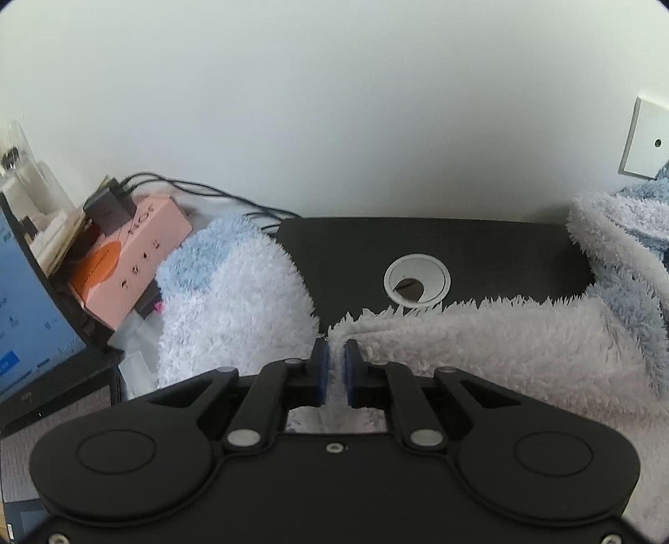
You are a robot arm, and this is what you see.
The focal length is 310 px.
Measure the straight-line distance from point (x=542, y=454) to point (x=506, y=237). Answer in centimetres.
about 27.8 cm
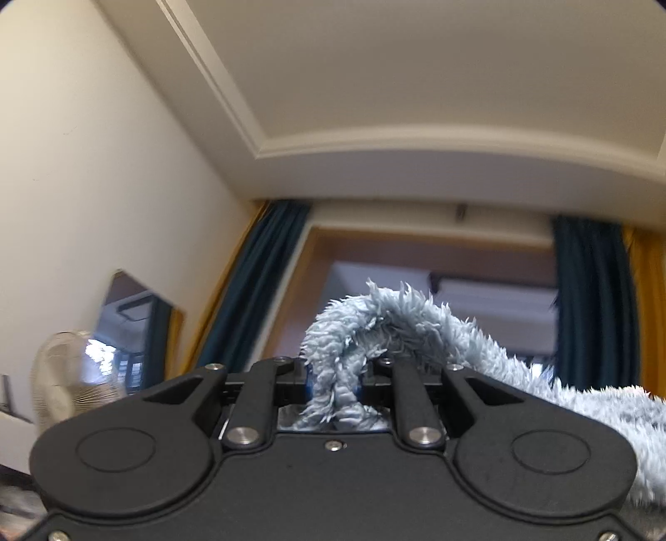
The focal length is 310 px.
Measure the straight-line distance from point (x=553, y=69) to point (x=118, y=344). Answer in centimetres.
about 224.9 cm
